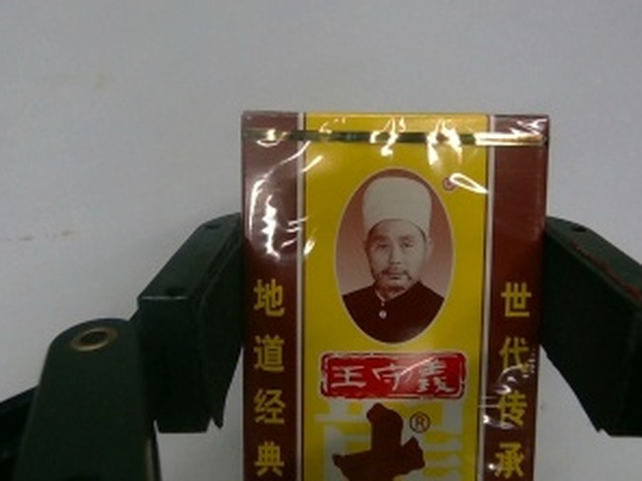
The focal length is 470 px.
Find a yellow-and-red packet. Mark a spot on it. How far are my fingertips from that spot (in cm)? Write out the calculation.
Where the fingertips would meet: at (385, 248), depth ≈ 11.2 cm
Yellow-and-red packet: at (395, 200), depth ≈ 8.3 cm
Ahead = object depth − fingertip depth = 8.3 − 11.2 = -2.9 cm
Right of the fingertips ≈ -0.1 cm
Down from the fingertips ≈ -1.0 cm
Total distance = √(ahead² + right² + down²) = √((-2.9)² + (-0.1)² + (-1.0)²) = 3.1 cm
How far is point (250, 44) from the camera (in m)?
0.205
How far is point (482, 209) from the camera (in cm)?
8.4
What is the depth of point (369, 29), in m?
0.210
